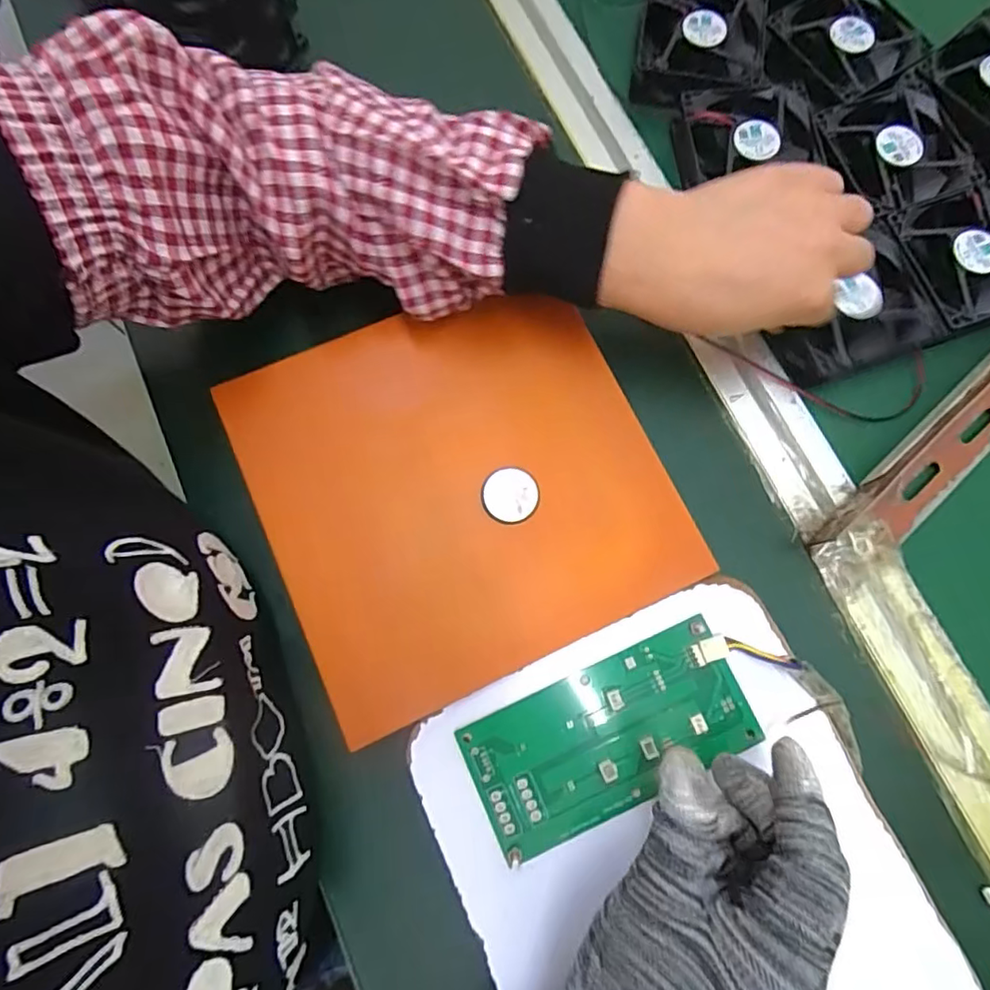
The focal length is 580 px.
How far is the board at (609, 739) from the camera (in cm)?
27.6
